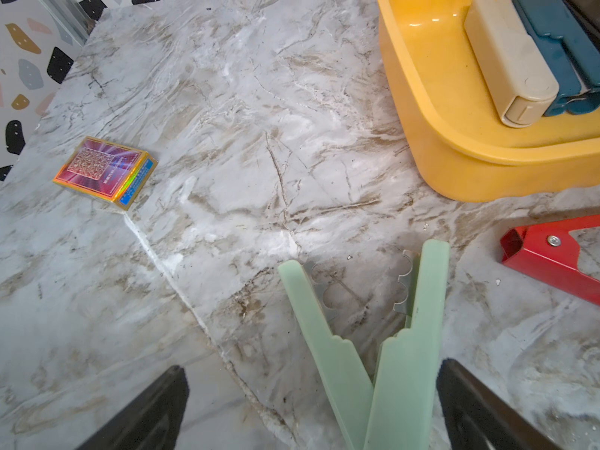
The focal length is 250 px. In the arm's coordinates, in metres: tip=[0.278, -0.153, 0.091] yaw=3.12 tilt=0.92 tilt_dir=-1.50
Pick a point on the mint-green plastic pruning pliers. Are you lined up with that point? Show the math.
Mint-green plastic pruning pliers: at (399, 351)
Spot straight below the gripper: (319, 370)
Gap right in the picture ~ 0.047 m
Gap up in the picture ~ 0.010 m
Picture right, in the arm's axes = (cos(yaw), sin(yaw)) = (cos(3.12), sin(3.12)) = (-1.000, 0.022)
Picture up, in the arm's axes = (-sin(yaw), cos(yaw)) = (-0.022, -1.000)
Move = gap right * picture right + gap up * picture up = 0.047 * (-1.000, 0.022) + 0.010 * (-0.022, -1.000) = (-0.047, -0.009) m
Goal = tip + move = (0.278, -0.153) + (-0.047, -0.009) = (0.231, -0.162) m
Length of the move = sqrt((-0.047)**2 + (-0.009)**2) = 0.048 m
Lined up (within 0.02 m)? 0.048 >= 0.02, so no
